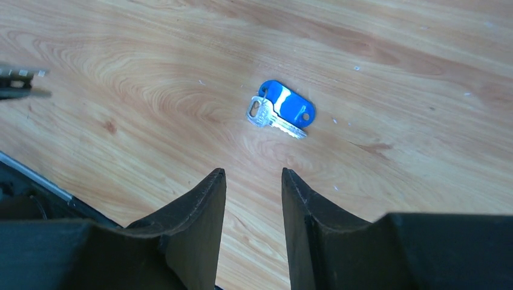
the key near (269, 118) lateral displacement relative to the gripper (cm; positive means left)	-1.8
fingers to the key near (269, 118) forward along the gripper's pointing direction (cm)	6.9
